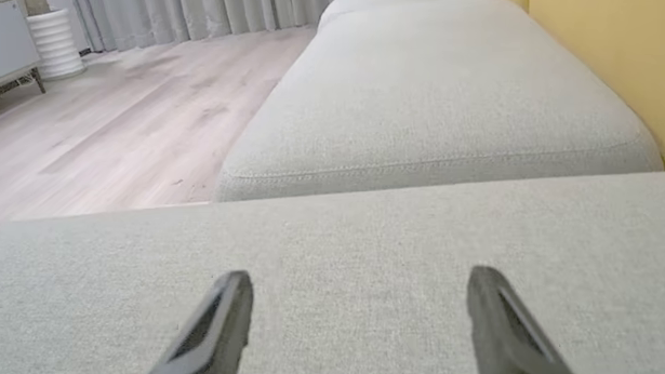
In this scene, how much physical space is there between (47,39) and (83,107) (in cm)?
91.3

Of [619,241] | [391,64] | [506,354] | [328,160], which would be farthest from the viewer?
[391,64]

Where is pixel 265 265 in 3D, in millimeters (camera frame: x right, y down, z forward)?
(-48, 57, 382)

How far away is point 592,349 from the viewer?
0.264 metres

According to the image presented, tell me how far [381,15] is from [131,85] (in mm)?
1922

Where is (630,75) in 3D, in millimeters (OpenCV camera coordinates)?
(426, -159, 762)

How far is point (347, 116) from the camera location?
0.737m

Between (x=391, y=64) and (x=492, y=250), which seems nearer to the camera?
(x=492, y=250)

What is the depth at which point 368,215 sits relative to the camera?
43.9 cm

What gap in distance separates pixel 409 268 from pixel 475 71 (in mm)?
561

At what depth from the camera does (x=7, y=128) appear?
253.2 centimetres

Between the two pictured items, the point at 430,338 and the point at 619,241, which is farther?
the point at 619,241

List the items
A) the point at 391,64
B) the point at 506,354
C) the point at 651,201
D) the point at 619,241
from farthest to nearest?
1. the point at 391,64
2. the point at 651,201
3. the point at 619,241
4. the point at 506,354

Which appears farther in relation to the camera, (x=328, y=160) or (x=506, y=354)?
(x=328, y=160)

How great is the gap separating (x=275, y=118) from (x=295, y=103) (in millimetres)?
56

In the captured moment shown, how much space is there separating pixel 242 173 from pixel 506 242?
413 mm

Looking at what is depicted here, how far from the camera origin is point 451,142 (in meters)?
0.650

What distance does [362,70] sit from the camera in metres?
0.913

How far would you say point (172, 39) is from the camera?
4028mm

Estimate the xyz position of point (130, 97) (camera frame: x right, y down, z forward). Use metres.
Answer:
(-0.981, -0.427, 2.694)

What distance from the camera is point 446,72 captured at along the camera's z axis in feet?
2.742

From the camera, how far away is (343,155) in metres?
0.673

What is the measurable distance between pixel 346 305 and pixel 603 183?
26.2 cm
